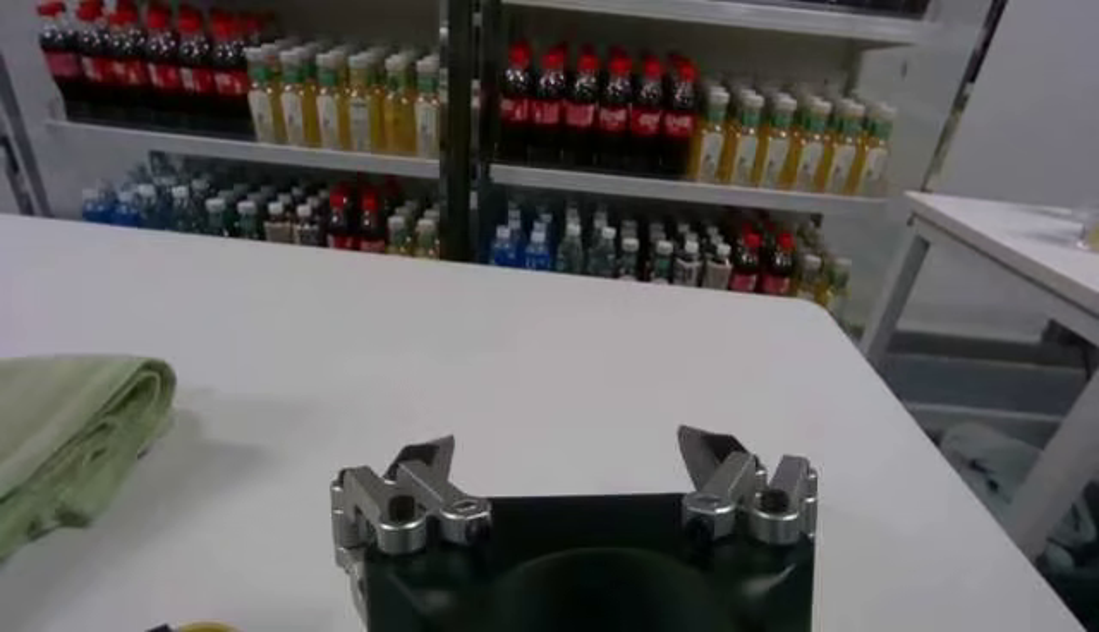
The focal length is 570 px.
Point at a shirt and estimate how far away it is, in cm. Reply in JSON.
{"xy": [69, 421], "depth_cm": 29.1}
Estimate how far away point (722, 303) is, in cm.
58.9
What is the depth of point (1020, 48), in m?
1.63
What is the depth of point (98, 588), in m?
0.26
